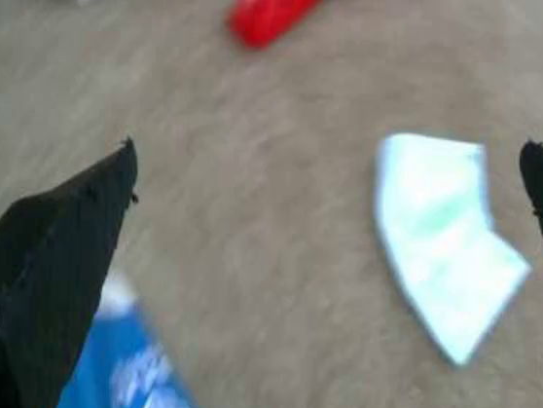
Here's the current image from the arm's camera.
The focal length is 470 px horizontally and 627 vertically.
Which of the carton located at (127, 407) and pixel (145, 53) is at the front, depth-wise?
the carton located at (127, 407)
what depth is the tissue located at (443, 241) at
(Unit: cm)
That's 35.3cm.
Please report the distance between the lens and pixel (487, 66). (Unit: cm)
I'd say 46.8cm.
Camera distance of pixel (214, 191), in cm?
About 35.1cm.
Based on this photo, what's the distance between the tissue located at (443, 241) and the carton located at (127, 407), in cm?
I'd say 23.5cm.
